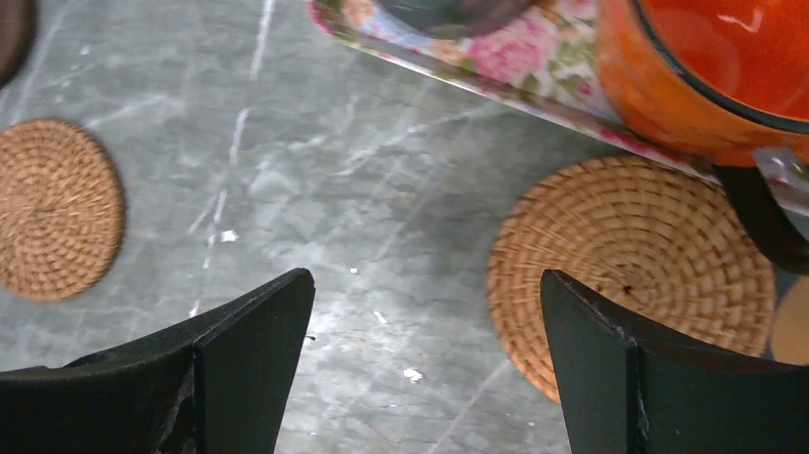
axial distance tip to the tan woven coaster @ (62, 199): 7.6 centimetres
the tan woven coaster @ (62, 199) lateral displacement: left 19.6 centimetres
